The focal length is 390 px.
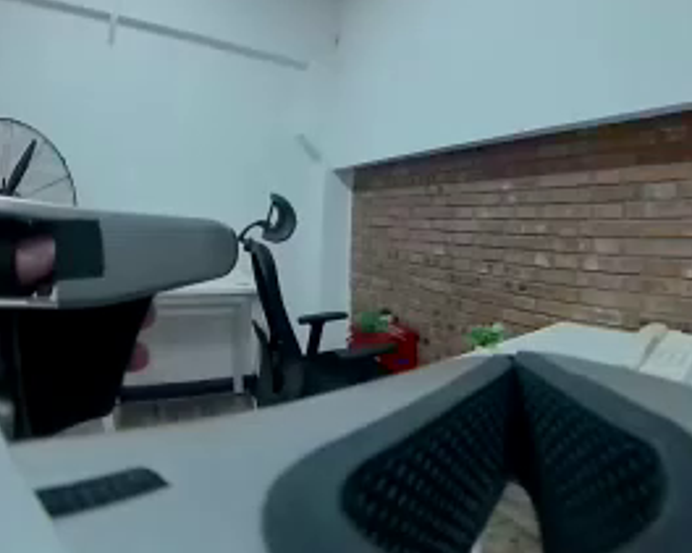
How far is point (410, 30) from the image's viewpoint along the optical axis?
1737mm

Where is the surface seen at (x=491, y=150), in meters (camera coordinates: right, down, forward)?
(0.569, -0.500, 1.480)

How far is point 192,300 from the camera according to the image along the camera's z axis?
2.295 metres

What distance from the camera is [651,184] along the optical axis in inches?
35.05

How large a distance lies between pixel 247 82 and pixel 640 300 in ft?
7.923

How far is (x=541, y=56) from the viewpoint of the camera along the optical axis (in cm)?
104.6

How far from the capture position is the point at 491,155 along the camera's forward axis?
4.867 ft

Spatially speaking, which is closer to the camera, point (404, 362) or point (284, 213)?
point (284, 213)

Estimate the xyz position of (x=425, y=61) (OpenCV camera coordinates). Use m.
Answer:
(0.312, -0.971, 1.625)

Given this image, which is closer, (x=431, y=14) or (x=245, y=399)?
(x=431, y=14)

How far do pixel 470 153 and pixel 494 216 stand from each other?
12.50 inches

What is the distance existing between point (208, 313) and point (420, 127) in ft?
5.319

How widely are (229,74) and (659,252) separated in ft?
8.077

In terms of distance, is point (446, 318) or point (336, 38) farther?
point (336, 38)

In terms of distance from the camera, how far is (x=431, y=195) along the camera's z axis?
1.867m

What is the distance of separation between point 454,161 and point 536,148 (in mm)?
475

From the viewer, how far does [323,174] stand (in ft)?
8.479

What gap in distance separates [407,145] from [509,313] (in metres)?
0.896

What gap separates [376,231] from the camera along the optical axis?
7.767 ft

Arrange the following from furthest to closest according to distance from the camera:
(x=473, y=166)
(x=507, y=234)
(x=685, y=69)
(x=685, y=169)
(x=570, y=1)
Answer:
1. (x=473, y=166)
2. (x=507, y=234)
3. (x=570, y=1)
4. (x=685, y=169)
5. (x=685, y=69)

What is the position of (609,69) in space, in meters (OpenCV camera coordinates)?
(0.713, -0.569, 0.831)

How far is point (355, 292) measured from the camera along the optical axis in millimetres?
2641

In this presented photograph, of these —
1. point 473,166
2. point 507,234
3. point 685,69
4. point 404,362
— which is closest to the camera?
point 685,69
